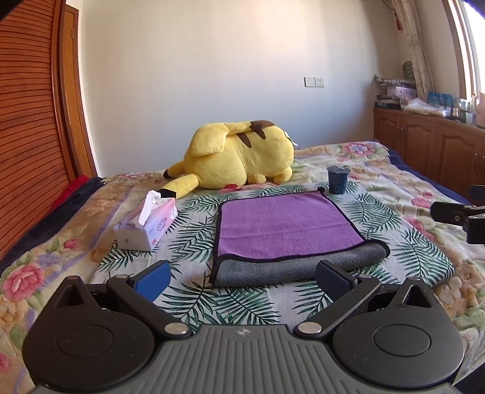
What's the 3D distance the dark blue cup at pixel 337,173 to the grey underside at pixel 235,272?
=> About 15.6 inches.
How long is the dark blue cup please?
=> I make the dark blue cup about 3.1 inches.
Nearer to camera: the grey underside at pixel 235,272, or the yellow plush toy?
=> The nearer one is the grey underside.
